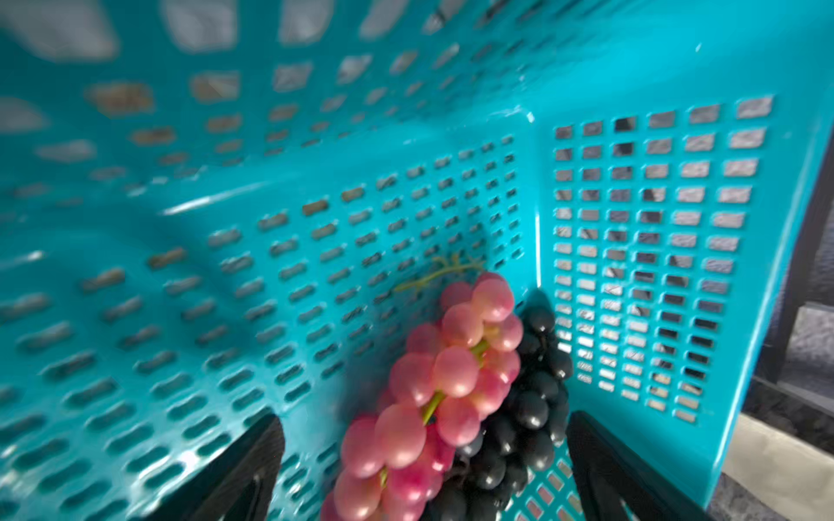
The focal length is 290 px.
Robot self-check: advance 9 cm in gripper direction; still short of the teal basket at (x=262, y=210)? -> no
Hey, is the hand aimed at the teal basket at (x=262, y=210) to within about 3.4 cm? -> no
